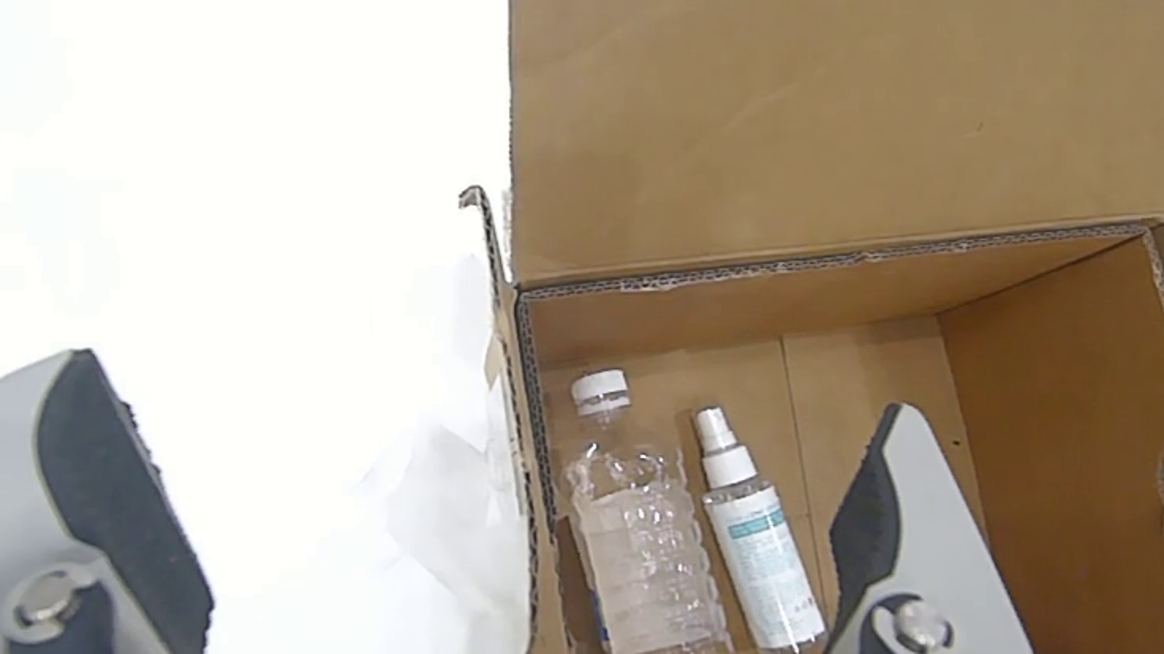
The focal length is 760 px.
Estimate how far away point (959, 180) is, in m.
0.294
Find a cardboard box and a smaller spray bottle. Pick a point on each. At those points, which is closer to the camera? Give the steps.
Cardboard box: at (808, 184), depth ≈ 28.2 cm
Smaller spray bottle: at (745, 514), depth ≈ 41.5 cm
Depths: 28.2 < 41.5
Answer: cardboard box
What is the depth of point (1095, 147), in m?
0.291
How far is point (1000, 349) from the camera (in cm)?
43.0
